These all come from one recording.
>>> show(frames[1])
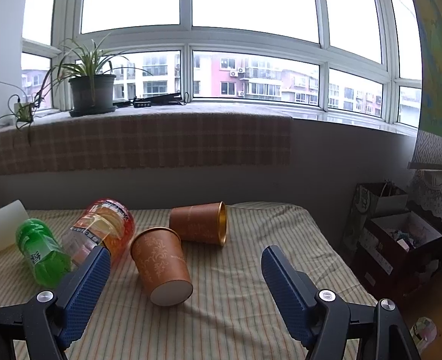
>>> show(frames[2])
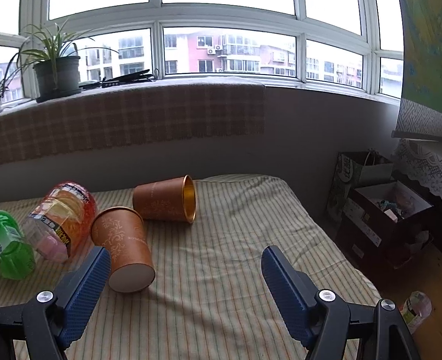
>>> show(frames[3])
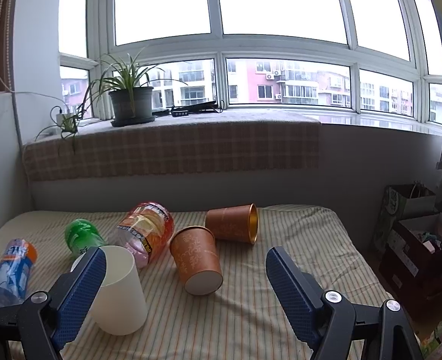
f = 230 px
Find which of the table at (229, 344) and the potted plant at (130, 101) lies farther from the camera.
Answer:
potted plant
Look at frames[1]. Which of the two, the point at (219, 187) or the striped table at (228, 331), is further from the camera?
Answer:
point at (219, 187)
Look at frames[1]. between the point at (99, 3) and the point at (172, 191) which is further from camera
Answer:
point at (99, 3)
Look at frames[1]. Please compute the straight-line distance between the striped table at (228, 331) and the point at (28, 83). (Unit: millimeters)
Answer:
1189
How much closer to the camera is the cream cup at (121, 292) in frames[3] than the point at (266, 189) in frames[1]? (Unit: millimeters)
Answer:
426
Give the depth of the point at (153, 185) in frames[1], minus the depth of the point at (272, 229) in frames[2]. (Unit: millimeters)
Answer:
225
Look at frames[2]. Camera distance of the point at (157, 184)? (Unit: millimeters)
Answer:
330
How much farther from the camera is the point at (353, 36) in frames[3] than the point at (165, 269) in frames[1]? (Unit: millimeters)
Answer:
895
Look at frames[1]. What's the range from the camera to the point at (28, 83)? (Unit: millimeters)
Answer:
727
